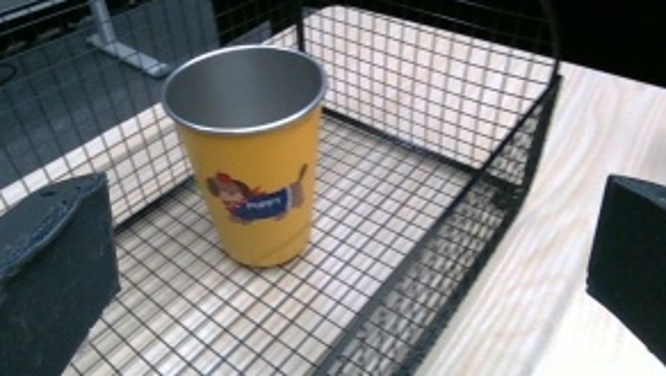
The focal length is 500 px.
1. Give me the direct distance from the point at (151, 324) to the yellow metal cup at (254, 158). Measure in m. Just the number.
0.126
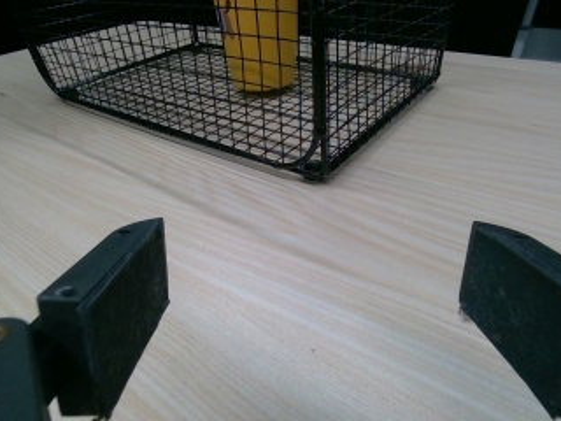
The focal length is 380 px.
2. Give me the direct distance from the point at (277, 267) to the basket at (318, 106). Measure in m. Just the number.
0.090
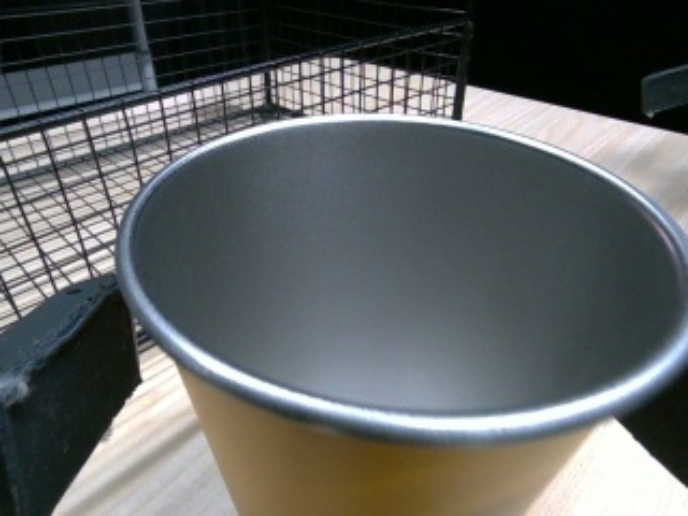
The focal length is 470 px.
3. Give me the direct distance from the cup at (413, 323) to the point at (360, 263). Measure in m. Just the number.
0.022
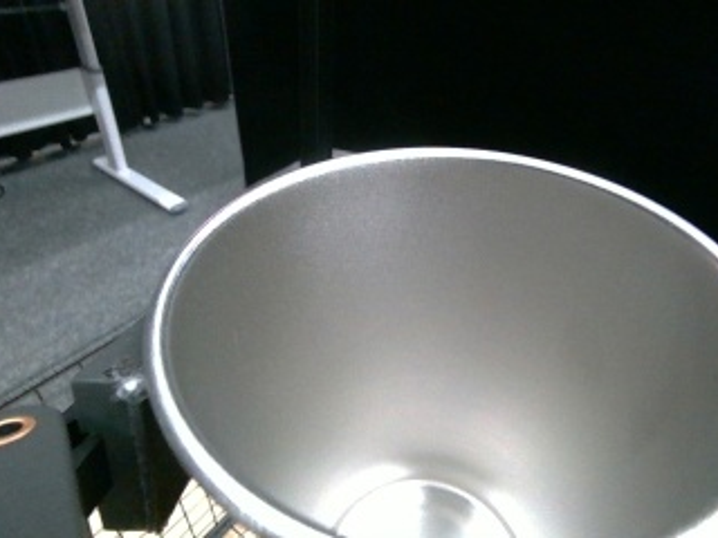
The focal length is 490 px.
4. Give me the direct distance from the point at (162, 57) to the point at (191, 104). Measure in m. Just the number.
0.279
